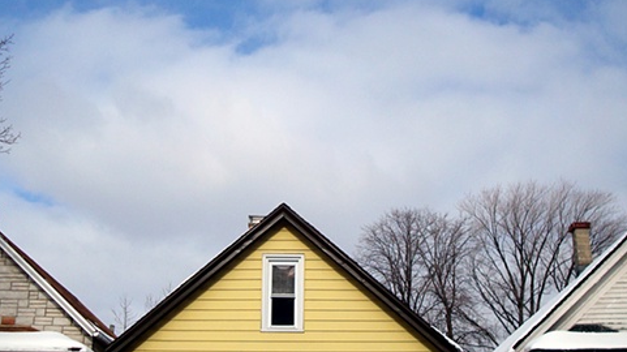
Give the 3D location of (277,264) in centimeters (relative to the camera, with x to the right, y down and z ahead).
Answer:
(-78, 187, 1760)

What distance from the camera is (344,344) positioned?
17.0 m

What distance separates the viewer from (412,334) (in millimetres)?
17109

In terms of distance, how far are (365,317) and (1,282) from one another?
791 centimetres

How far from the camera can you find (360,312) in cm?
1727

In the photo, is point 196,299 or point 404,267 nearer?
point 196,299

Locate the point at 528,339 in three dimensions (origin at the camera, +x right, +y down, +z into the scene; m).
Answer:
(4.57, 3.48, 17.72)

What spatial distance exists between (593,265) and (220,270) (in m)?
8.17

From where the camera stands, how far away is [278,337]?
17.0 m

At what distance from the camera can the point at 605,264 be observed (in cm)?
1842

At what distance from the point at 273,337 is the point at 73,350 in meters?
4.02

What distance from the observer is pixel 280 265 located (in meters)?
17.6

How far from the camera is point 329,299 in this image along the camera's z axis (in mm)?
17362

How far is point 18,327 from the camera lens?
685 inches

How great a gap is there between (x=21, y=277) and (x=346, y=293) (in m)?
7.05

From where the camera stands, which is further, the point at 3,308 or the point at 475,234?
the point at 475,234

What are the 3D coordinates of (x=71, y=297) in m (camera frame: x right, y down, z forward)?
(-5.46, 2.75, 18.48)

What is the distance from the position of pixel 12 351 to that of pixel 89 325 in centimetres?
169

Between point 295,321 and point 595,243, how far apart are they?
27.4m

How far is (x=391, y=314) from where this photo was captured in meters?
17.2
